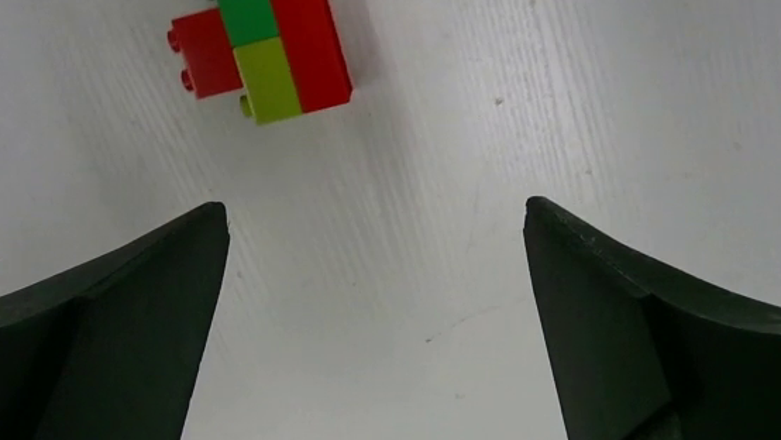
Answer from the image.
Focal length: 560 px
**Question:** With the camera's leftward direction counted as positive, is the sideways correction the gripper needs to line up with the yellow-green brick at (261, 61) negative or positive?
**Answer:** Positive.

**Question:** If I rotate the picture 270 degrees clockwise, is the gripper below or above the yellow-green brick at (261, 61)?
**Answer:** Above.

